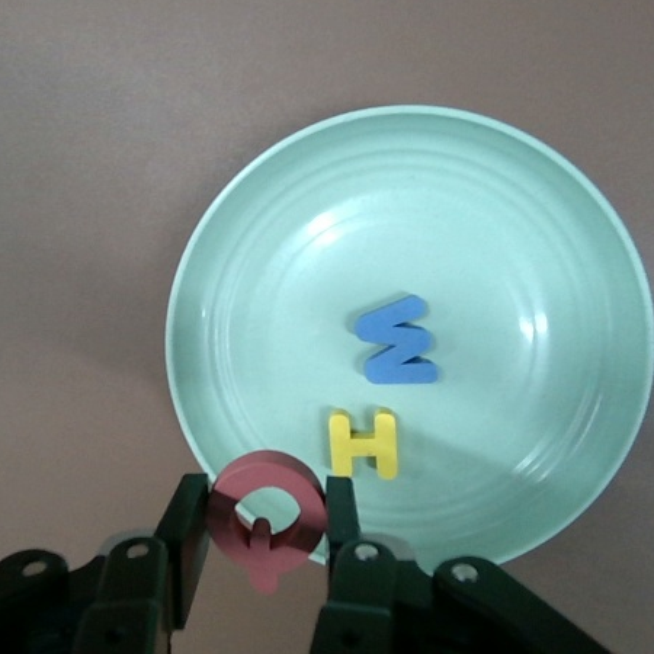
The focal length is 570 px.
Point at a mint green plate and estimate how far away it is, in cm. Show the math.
Position in the image: (381, 204)
Opposite edges: (197, 231), (640, 421)
Apparent span = √((640 − 197)² + (421 − 231)²) = 482 px
True span ≈ 19.5 cm
Depth = focal length × true span ÷ apparent span = 570 × 19.5 ÷ 482 = 23.1 cm
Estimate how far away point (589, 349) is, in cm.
23.7
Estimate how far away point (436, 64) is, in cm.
24.1
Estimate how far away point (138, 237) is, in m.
0.27
